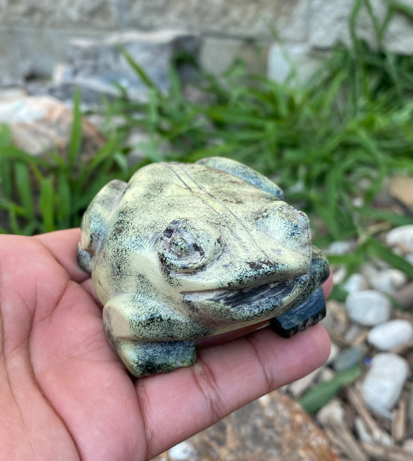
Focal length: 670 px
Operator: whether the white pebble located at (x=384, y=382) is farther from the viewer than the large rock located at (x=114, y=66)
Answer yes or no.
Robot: No.
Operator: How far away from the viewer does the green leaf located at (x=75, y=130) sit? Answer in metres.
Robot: 0.691 m.
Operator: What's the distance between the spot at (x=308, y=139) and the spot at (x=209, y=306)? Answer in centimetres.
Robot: 40.5 cm.
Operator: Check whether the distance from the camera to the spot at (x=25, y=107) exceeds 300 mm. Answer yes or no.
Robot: Yes.
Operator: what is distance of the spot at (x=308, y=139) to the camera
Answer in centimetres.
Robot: 75.9 cm.
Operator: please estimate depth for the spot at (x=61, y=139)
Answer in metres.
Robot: 0.714 m.
